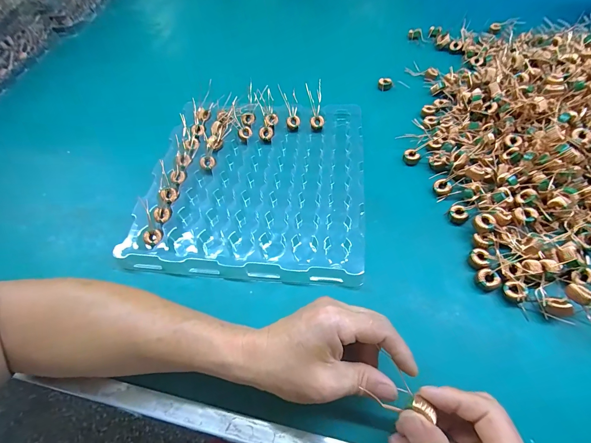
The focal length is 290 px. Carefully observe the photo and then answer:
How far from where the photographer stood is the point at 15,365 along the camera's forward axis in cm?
24.6

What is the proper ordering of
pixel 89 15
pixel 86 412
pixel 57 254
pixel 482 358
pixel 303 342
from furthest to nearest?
pixel 86 412, pixel 89 15, pixel 57 254, pixel 482 358, pixel 303 342

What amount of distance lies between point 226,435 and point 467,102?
0.501 metres

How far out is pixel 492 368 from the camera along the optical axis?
27.2 cm

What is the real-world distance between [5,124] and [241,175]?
0.487 metres

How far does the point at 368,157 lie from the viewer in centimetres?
41.4

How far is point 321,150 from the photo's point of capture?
1.366 feet

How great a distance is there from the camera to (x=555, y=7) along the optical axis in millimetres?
645

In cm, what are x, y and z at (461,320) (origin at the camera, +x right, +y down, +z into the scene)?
(16.9, 10.1, 29.6)

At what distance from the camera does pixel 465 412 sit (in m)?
0.198

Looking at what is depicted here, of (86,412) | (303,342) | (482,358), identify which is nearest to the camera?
(303,342)

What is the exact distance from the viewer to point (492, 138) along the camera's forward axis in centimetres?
37.3

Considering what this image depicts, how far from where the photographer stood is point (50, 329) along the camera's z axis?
0.240m

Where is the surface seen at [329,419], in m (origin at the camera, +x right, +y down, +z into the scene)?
(0.030, 0.174, 0.255)

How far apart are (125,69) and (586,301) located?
0.991m

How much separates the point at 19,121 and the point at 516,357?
0.830 meters

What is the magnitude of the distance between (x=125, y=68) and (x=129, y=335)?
0.779 m

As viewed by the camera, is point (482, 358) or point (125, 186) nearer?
point (482, 358)

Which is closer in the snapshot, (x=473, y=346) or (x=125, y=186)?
(x=473, y=346)

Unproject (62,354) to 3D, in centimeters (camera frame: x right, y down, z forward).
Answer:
(-19.3, 11.0, 24.0)

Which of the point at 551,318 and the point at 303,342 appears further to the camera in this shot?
the point at 551,318

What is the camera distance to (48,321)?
242 mm

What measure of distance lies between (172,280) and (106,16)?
75.4 cm
